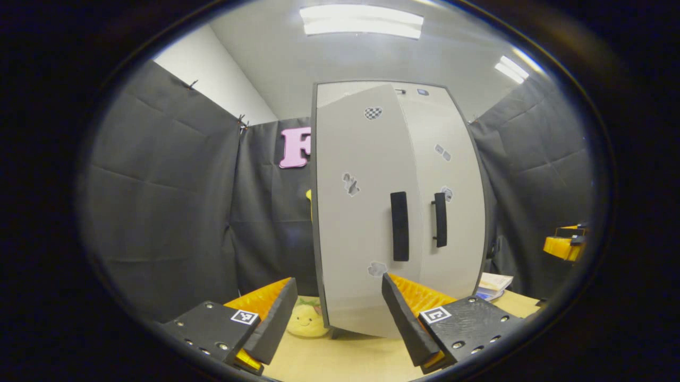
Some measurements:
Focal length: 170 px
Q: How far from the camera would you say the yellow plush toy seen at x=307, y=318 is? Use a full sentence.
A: The yellow plush toy seen at x=307, y=318 sits 52.2cm from the camera.
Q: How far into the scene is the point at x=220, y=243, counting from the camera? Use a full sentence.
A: The camera depth at the point at x=220, y=243 is 81.9cm.
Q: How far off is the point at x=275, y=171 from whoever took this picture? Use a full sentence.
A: The point at x=275, y=171 appears at a camera distance of 110.1cm.
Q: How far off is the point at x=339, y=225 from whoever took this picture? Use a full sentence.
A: Along the camera's viewing axis, the point at x=339, y=225 is 44.7cm out.
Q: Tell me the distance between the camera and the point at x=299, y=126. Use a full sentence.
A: The point at x=299, y=126 is at a depth of 119.8cm.
